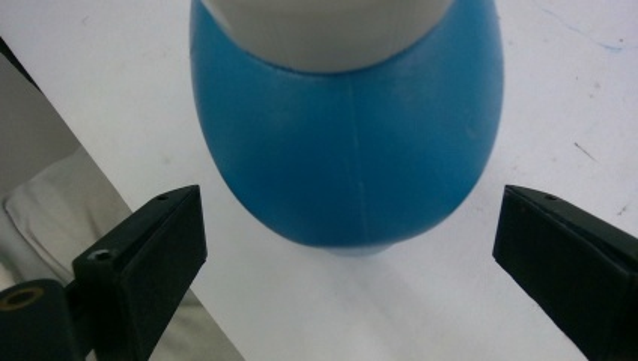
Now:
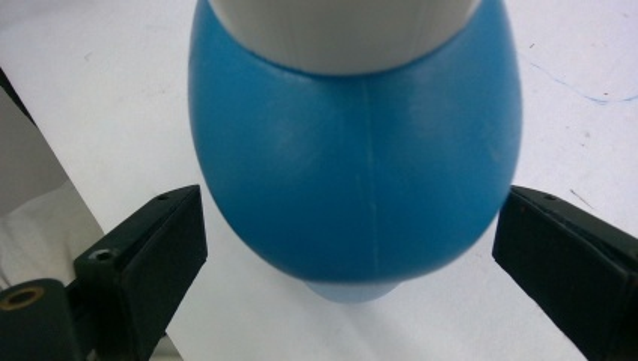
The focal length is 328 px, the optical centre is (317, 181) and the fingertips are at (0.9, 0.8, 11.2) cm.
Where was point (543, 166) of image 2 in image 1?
[548, 119]
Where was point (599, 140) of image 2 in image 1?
[609, 91]
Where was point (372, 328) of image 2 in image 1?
[377, 278]
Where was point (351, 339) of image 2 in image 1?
[358, 289]
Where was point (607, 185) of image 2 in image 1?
[612, 137]
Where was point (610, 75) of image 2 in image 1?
[627, 20]
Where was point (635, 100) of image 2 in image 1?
out of view
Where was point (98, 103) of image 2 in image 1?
[101, 68]
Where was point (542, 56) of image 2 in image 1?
[556, 1]
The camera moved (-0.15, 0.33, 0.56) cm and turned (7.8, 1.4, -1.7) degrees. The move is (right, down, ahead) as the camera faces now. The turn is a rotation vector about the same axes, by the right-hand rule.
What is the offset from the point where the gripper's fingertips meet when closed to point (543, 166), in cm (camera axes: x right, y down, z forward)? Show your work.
Same point in image 1: (548, 119)
Lens distortion: small
With the camera's turn undone = (548, 119) rotated by (-7.8, -1.4, 1.7) degrees = (534, 172)
Disparity in x = 534 - 543 = -9 px, too small to triangulate
Estimated depth ≈ 20.5 cm
Right of the camera ≈ 14.3 cm
Down from the camera ≈ -1.0 cm
From the fingertips = (right, down, depth) - fingertips = (14.3, -1.0, 20.5) - (0.9, 0.8, 11.2) = (13.4, -1.8, 9.3) cm
Would the fingertips close on that exact spot? no
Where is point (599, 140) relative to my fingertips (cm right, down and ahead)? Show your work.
Same point in image 1: (609, 91)
Lens distortion: small
With the camera's turn undone = (609, 91) rotated by (-7.8, -1.4, 1.7) degrees = (590, 147)
Disparity in x = 590 - 599 = -9 px, too small to triangulate
Estimated depth ≈ 20.8 cm
Right of the camera ≈ 18.1 cm
Down from the camera ≈ -2.6 cm
From the fingertips = (right, down, depth) - fingertips = (18.1, -2.6, 20.8) - (0.9, 0.8, 11.2) = (17.2, -3.4, 9.6) cm
Would the fingertips close on that exact spot? no
